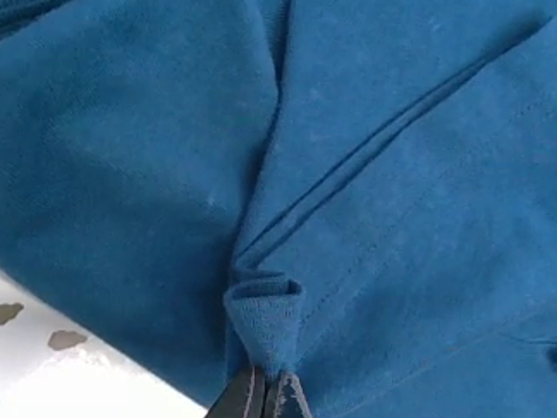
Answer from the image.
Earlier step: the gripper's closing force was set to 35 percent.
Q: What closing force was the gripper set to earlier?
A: 35 percent
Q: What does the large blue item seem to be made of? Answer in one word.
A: Fabric
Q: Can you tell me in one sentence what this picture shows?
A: Dark gripper fingers are at a pinched fold of blue cloth, which lies over a white surface with brownish-grey patches.
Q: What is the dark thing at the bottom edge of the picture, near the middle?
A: It is the tip of the gripper's fingers.
Q: What's the depth of the cloth at (263, 329) in this frame (m)? Answer in a sentence.
A: The picture puts the cloth at (263, 329) at a depth of 0.149 m.
Q: In this photo, does pixel (299, 212) lie less than 0.42 m from the point the shot was taken from?
A: Yes.
